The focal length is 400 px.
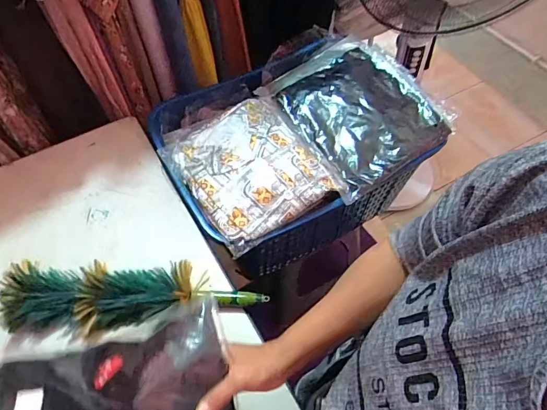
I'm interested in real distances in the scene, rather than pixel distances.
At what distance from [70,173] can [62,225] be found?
13.9 centimetres

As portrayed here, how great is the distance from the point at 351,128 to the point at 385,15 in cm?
68.7

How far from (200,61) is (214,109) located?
17.9cm

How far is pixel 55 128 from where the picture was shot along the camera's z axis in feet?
3.301

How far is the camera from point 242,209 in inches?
28.81

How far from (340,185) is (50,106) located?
2.333 feet

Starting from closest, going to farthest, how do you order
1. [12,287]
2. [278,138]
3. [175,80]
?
[12,287]
[278,138]
[175,80]

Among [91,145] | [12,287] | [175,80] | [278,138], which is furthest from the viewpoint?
[175,80]

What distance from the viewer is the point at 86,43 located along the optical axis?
34.62 inches

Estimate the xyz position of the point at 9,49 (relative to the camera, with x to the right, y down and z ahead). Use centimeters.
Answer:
(-53.3, -31.4, 81.5)

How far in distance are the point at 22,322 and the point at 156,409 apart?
338 millimetres

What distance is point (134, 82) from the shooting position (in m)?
1.022

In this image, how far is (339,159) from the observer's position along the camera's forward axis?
797mm

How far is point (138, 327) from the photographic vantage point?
645mm

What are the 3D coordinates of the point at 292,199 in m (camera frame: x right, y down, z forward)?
(0.033, -0.010, 0.727)

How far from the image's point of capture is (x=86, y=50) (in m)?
0.890

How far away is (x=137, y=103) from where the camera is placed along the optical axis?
105.3 cm

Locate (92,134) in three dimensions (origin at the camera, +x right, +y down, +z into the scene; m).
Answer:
(-0.402, -0.155, 0.895)

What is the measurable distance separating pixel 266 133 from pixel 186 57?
39.3cm

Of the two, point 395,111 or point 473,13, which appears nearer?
point 395,111

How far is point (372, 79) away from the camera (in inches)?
33.25

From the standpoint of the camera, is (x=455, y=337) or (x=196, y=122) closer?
(x=455, y=337)

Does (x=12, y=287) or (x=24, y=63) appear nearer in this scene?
(x=12, y=287)
